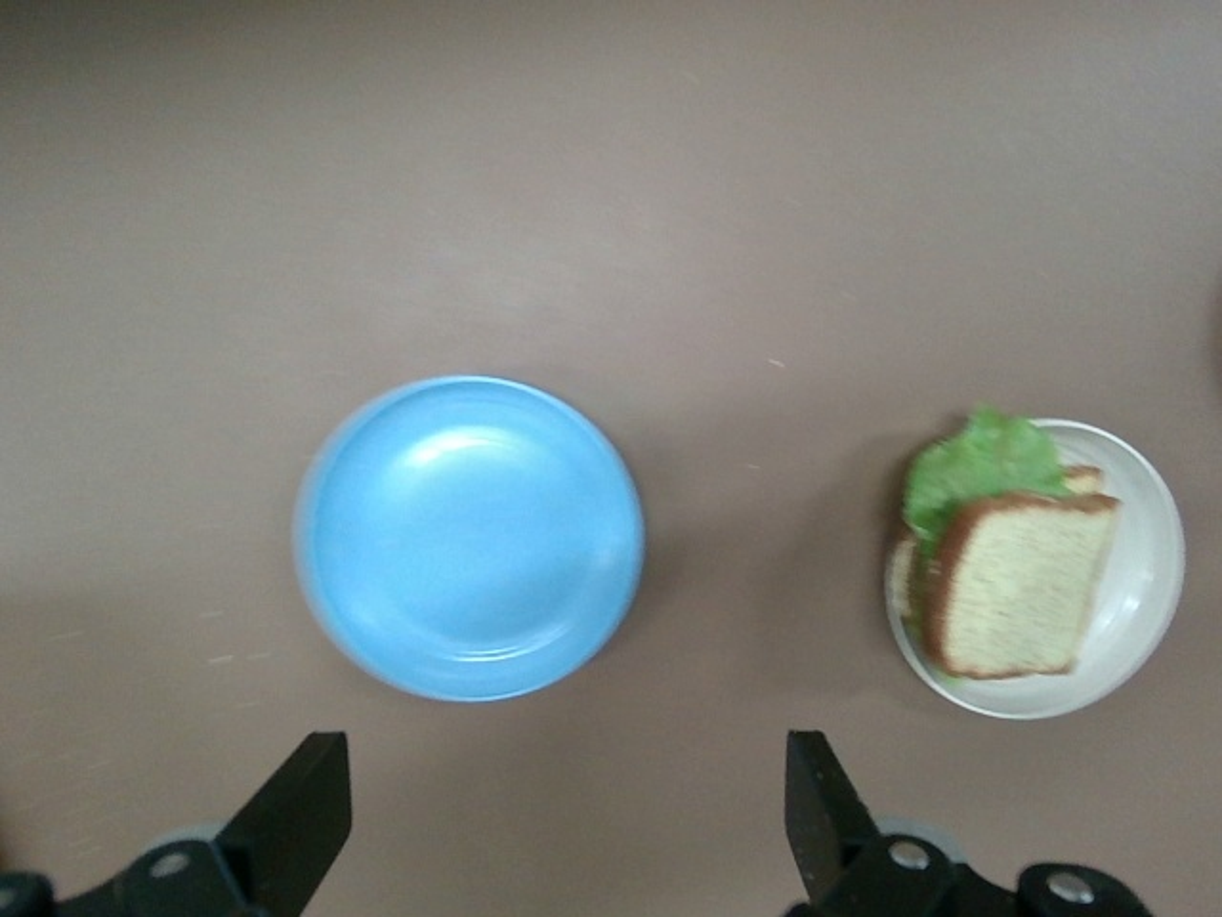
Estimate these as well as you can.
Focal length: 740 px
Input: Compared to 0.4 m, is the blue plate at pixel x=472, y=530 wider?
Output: No
